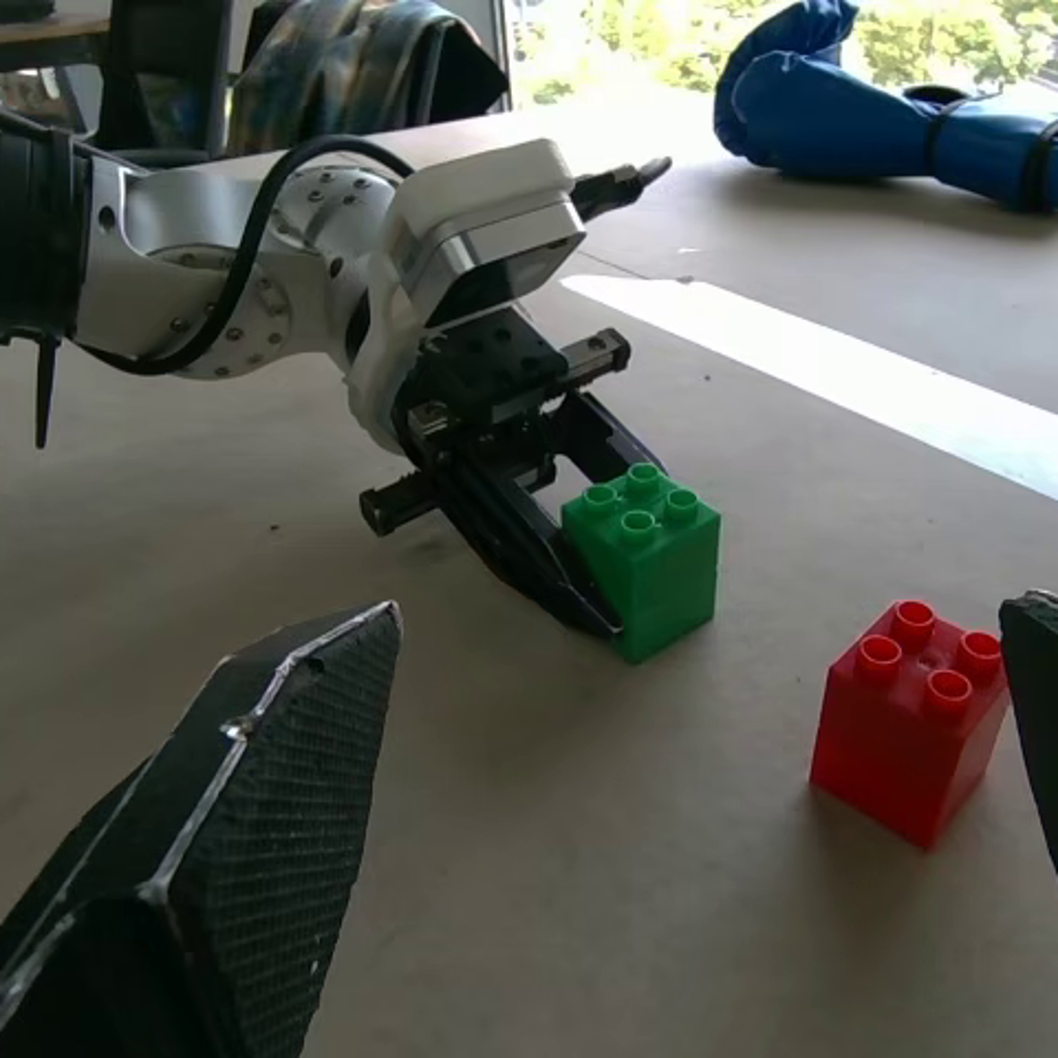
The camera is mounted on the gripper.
[request] Cropping steadily from the left border, which object starts losing pixels first: the green cube near x=644, y=534 or the red cube near x=918, y=693? Answer in JSON.
[reply] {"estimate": "the green cube"}
[request] In image coordinates where x increases rightward, what sign, negative or positive, does the horizontal displacement from the green cube near x=644, y=534 to the red cube near x=918, y=693 have? Answer in JSON.
[reply] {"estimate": "positive"}
